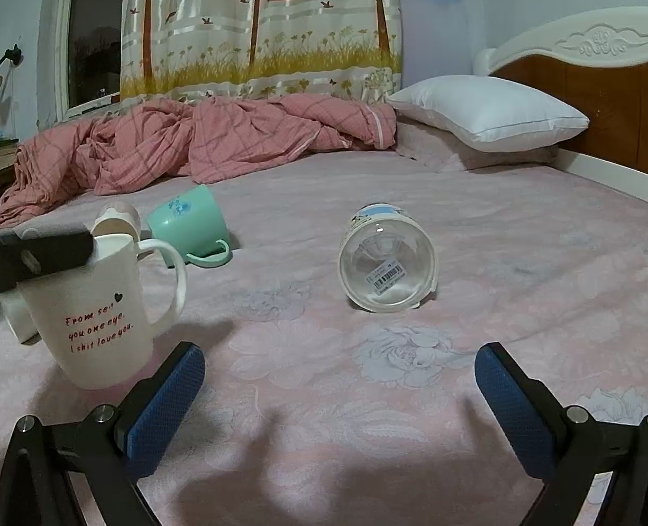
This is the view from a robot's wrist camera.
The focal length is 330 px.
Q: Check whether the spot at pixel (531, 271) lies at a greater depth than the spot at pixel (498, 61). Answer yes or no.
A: no
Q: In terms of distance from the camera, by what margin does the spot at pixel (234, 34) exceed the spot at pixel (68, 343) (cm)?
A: 93.1cm
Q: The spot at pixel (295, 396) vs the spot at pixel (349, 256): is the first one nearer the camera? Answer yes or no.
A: yes
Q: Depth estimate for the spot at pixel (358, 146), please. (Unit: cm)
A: 111.2cm
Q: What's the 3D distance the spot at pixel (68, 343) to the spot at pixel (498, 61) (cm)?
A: 151.8cm
